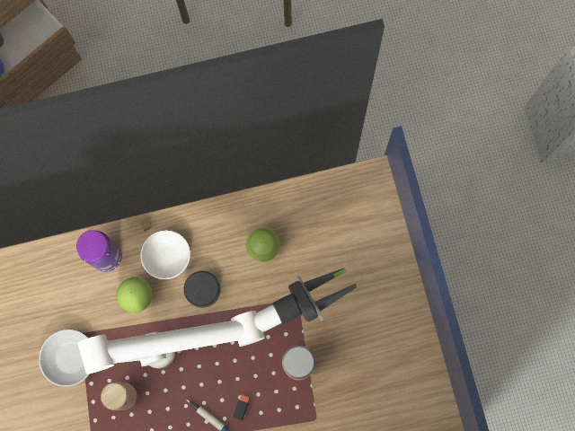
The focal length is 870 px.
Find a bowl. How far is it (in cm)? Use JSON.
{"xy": [63, 358], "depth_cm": 204.3}
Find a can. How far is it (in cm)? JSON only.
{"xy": [298, 363], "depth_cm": 192.6}
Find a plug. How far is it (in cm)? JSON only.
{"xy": [241, 408], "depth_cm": 200.3}
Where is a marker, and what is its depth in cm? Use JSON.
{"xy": [208, 417], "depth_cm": 199.6}
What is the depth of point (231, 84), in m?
1.99
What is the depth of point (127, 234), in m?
2.11
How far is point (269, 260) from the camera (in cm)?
205.4
